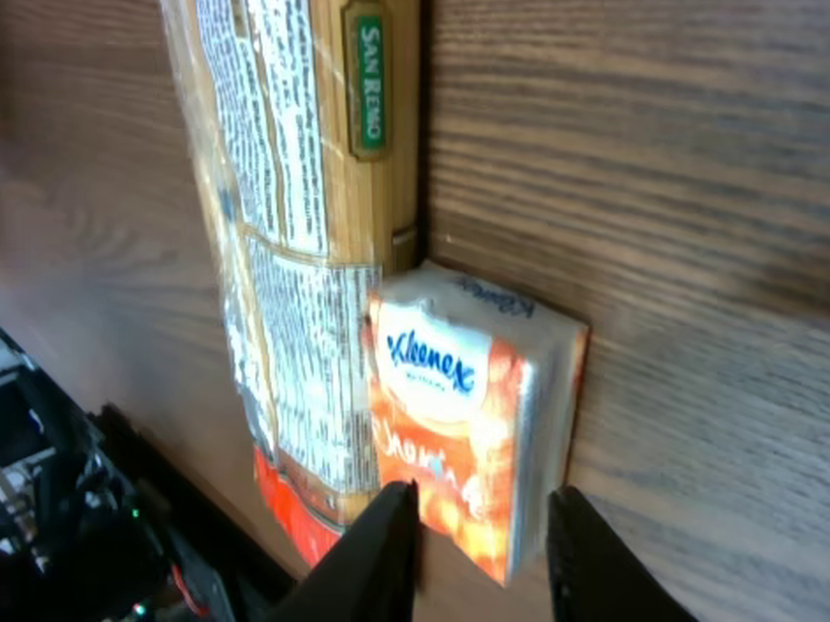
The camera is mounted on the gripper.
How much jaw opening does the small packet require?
About 0.052 metres
